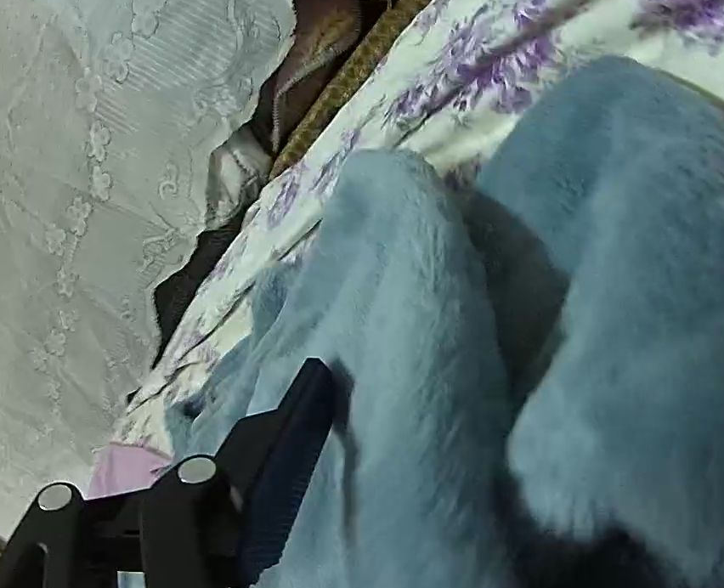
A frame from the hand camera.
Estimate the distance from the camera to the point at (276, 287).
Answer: 25.9 cm
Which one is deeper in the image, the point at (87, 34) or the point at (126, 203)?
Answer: the point at (126, 203)
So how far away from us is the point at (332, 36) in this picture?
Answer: 45.7 cm
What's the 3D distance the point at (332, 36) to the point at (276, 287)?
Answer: 31.1 cm
